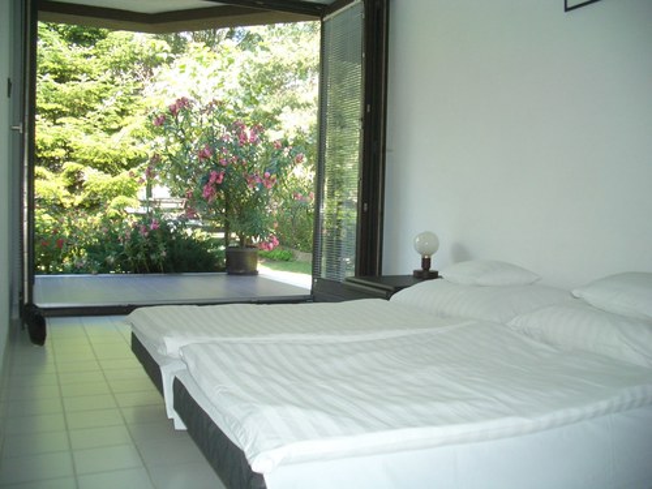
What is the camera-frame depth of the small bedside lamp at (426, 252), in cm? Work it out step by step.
Edge pixels: (426, 231), (425, 279)
Physical span parallel to the image plane ~ 28.8 cm
Span in the image = sqrt((426 - 425)**2 + (279 - 231)**2) = 48 px
Focal length ~ 660 px
Distance = focal length * physical span / span in the image = 660 * 28.8 / 48 = 396.0 cm
